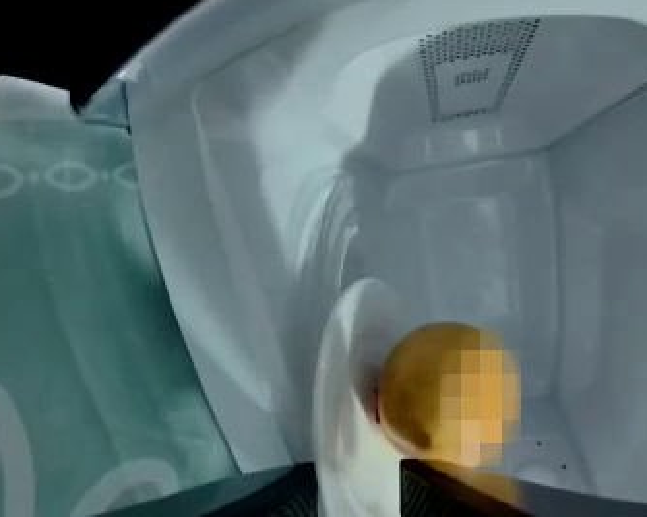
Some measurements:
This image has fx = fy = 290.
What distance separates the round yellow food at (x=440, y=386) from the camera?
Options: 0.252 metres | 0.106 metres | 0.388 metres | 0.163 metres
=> 0.106 metres
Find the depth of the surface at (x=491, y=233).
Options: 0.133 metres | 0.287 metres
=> 0.287 metres
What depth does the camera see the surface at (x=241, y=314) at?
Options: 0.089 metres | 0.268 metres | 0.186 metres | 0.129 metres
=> 0.089 metres
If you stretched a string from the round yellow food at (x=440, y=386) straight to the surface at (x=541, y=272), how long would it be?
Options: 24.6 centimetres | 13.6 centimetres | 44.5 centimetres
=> 24.6 centimetres
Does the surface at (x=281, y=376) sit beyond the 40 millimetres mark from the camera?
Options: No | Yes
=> Yes
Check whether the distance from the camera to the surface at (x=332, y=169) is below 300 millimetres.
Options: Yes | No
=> Yes
